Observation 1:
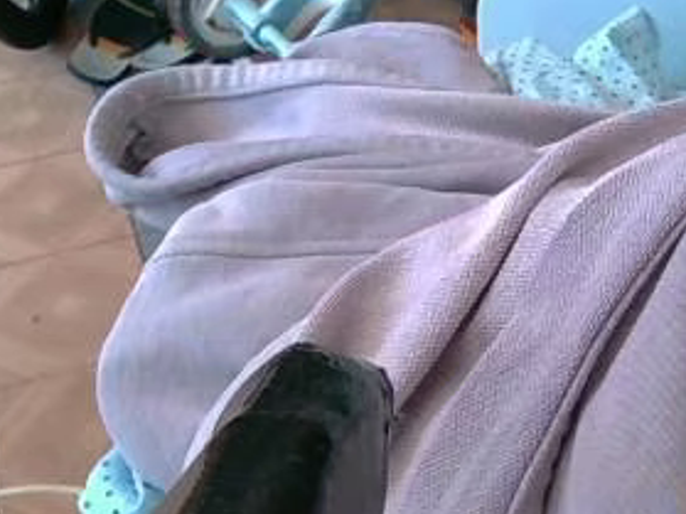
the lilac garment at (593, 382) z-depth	182 millimeters
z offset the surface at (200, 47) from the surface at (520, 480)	1212 millimeters
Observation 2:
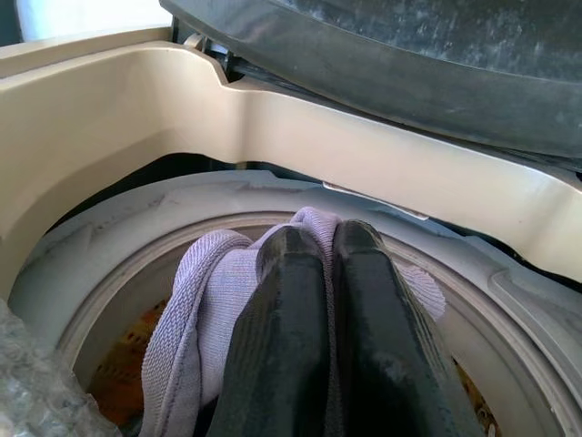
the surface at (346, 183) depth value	369 millimeters
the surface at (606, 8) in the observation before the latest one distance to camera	426 millimeters
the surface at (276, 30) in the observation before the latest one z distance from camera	1310 millimeters
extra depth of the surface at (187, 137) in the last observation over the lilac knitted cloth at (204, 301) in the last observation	239 millimeters
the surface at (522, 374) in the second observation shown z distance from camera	324 millimeters
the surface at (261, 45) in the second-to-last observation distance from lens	1323 millimeters
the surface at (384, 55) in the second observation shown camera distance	303 millimeters
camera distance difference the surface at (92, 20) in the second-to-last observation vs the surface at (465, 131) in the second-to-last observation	1141 millimeters
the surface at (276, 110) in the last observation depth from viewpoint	341 millimeters
